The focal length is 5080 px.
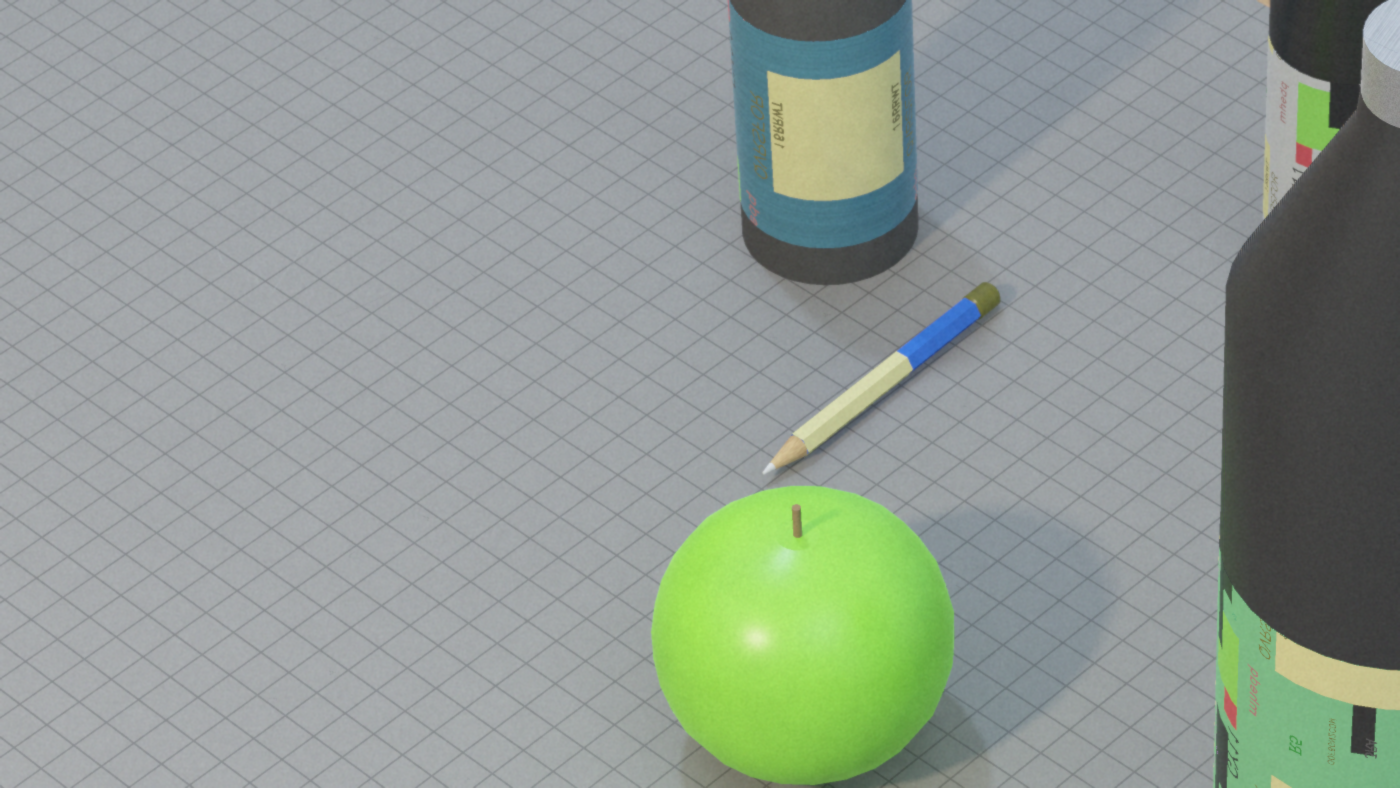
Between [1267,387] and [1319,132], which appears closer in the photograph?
[1267,387]

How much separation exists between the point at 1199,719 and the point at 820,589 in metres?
0.126

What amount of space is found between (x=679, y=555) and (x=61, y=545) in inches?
8.17

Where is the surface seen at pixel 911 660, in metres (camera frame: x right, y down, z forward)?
(0.056, 0.071, 1.347)

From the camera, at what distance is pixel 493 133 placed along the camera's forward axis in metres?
1.598

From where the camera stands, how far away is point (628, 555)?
1.456m

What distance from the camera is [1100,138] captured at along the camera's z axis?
5.188 ft

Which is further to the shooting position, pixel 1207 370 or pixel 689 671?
pixel 1207 370

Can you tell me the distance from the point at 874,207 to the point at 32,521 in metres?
0.267

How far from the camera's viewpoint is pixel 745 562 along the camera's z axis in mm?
1347

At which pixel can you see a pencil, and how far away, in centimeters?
(887, 375), 149.6 centimeters

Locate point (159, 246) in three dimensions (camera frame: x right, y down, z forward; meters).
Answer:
(-0.167, -0.045, 1.567)

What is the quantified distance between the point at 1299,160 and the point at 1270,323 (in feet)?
1.113

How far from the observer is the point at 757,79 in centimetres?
149.3

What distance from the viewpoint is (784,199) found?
1.518m

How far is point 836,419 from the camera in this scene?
148.4 centimetres

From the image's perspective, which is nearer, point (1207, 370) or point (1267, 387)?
point (1267, 387)

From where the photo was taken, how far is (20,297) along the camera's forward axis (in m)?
1.553
